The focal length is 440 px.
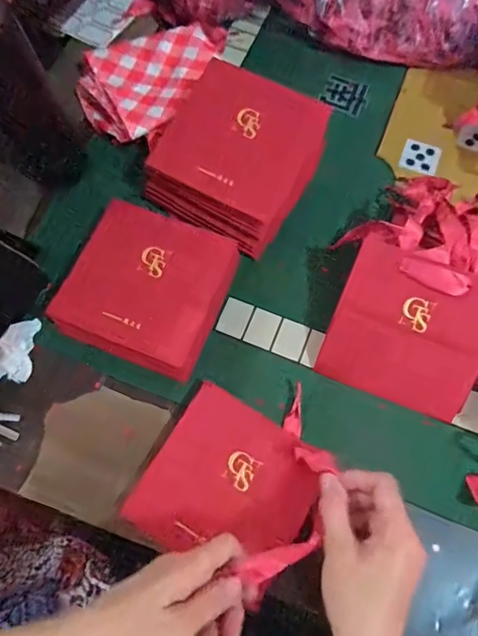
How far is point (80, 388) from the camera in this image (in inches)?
16.77

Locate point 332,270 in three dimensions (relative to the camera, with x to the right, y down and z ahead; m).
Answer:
(0.099, -0.050, 0.463)

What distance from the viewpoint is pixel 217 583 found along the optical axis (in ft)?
1.03

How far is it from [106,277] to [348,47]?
1.390 ft

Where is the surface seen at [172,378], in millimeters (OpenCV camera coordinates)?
(-66, 60, 433)

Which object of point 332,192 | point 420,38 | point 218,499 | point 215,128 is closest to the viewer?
point 218,499

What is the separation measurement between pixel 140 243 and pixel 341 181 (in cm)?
23.9

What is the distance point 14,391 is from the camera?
42.6 cm

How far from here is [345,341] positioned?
1.394 ft

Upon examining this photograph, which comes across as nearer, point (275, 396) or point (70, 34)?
point (275, 396)

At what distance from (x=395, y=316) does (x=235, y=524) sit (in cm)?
23.8

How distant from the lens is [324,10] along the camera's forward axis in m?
0.53

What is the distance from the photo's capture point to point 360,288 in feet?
1.37

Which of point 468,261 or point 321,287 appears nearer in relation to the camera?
point 468,261

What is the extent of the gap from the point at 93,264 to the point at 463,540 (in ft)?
1.41

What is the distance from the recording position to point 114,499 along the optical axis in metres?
0.41

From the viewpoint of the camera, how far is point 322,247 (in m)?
0.47

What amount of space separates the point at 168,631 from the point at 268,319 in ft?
0.91

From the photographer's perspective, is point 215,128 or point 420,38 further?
point 420,38

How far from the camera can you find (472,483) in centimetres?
39.3

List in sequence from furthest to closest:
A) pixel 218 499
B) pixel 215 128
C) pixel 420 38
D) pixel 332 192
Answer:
pixel 420 38 > pixel 332 192 > pixel 215 128 > pixel 218 499

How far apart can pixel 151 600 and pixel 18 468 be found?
0.624 feet

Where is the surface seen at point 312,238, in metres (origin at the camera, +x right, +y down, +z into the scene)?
(0.080, -0.086, 0.472)
